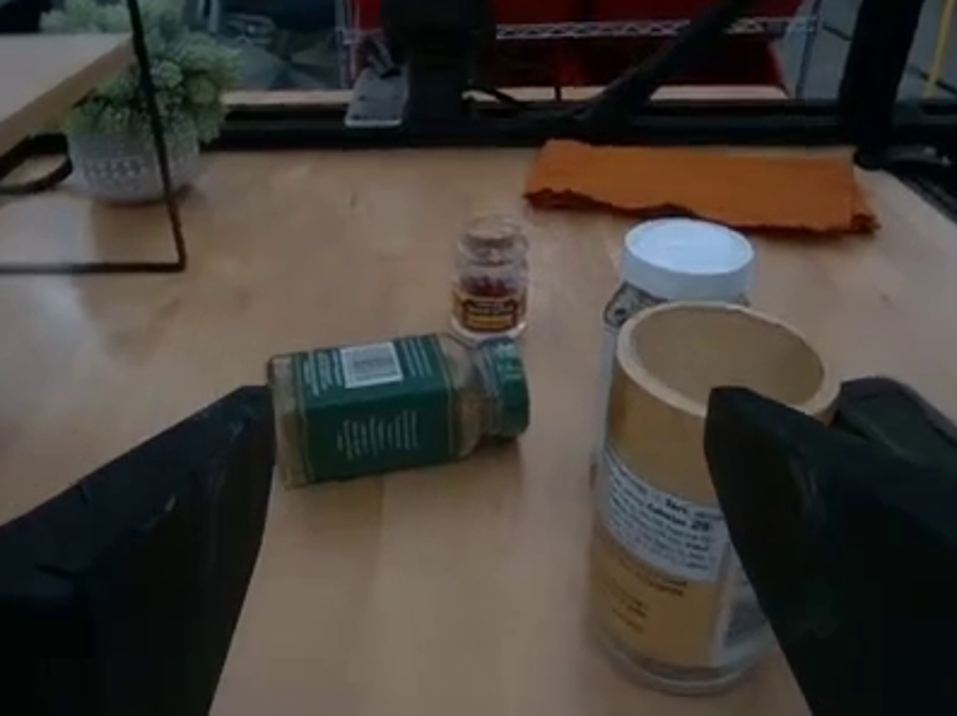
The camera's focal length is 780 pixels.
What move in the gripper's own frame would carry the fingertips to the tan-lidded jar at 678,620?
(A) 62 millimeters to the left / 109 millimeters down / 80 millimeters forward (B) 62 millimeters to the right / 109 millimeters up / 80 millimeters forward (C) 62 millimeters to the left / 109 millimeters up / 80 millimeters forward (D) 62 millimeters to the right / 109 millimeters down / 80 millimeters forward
(D) 62 millimeters to the right / 109 millimeters down / 80 millimeters forward
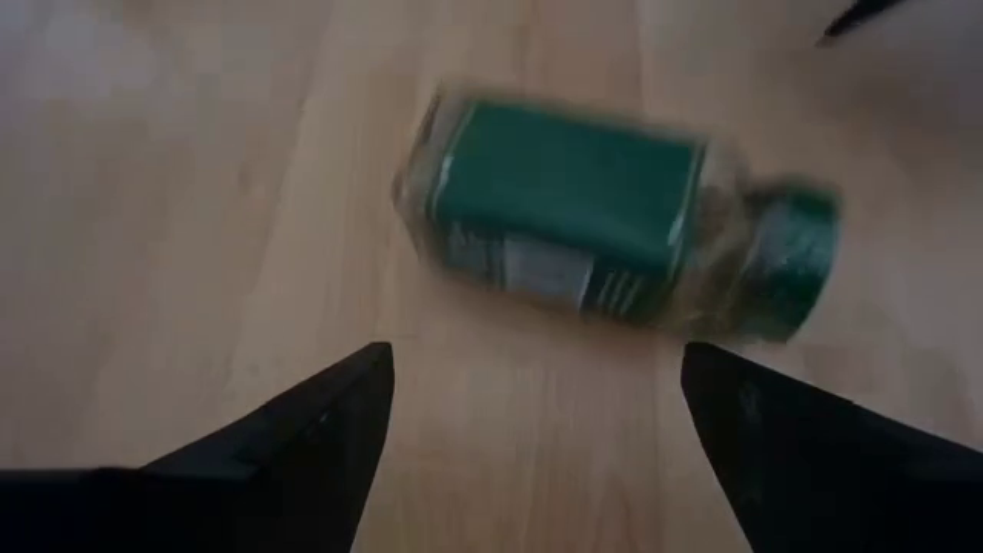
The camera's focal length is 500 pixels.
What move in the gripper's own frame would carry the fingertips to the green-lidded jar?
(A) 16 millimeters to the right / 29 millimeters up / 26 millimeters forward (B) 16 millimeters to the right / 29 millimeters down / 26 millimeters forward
(A) 16 millimeters to the right / 29 millimeters up / 26 millimeters forward
